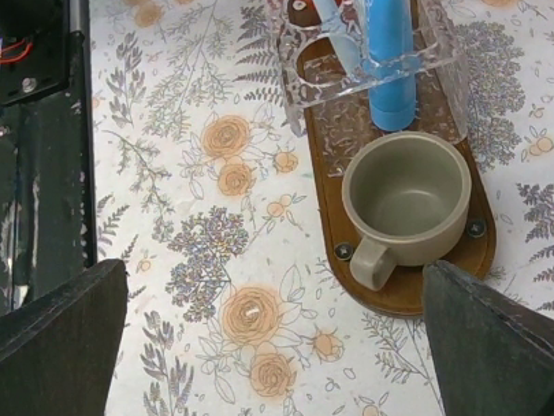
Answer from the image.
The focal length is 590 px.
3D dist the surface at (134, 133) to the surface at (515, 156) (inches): 11.5
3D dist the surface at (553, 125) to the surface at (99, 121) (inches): 14.0
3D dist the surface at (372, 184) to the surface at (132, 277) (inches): 7.5
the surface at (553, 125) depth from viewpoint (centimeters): 39.1
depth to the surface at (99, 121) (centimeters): 50.5
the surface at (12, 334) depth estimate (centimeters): 9.6
